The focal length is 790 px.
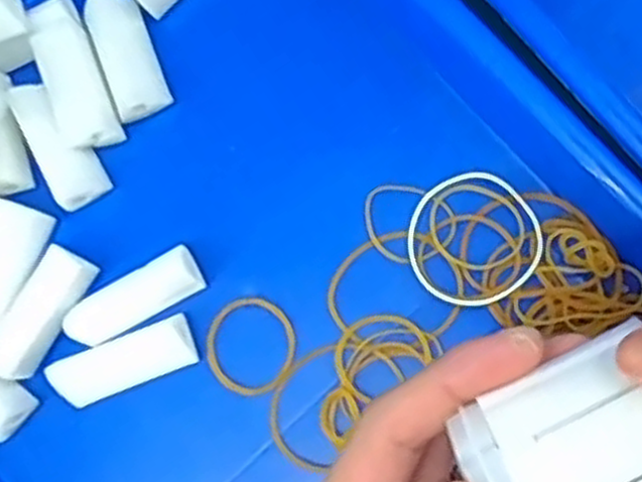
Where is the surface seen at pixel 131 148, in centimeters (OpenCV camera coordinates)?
(-6.7, -3.4, 31.1)

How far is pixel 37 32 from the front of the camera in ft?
1.02

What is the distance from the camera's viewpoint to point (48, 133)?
304 mm

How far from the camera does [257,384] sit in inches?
11.27

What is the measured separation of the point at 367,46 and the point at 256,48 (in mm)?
42

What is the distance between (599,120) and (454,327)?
88 mm

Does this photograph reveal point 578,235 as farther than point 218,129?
No

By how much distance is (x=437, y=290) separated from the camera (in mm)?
277

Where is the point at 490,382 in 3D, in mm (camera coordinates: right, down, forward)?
(41, 34, 184)

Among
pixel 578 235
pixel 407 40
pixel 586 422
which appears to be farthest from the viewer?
pixel 407 40

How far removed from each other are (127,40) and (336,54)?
0.08 meters

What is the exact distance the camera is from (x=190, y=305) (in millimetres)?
296

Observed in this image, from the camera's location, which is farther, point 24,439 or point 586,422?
point 24,439

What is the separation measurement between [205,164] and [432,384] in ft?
0.49

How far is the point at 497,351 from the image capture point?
0.597 ft

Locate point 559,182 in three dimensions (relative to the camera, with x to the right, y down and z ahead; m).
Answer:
(0.086, -0.021, 0.274)

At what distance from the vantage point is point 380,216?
0.945 ft

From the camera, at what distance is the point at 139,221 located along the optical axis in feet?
1.00

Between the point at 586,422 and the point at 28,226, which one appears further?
the point at 28,226

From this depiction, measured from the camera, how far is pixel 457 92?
11.35 inches

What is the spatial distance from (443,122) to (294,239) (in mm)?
70

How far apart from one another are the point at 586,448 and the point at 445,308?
0.11m

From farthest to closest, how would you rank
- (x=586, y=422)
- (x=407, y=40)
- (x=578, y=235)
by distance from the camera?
1. (x=407, y=40)
2. (x=578, y=235)
3. (x=586, y=422)
